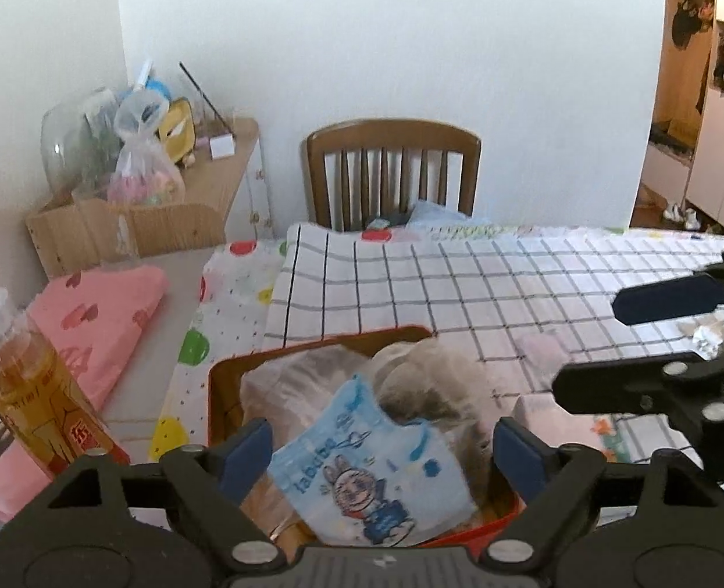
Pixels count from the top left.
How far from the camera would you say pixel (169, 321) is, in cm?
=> approximately 47 cm
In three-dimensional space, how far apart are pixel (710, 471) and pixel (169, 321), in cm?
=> approximately 51 cm
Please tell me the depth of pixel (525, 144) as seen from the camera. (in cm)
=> approximately 122 cm
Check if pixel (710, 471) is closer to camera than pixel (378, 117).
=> yes
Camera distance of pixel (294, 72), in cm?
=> approximately 105 cm
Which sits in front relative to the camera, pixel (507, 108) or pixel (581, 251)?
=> pixel (581, 251)
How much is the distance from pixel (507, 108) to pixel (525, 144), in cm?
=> approximately 14 cm
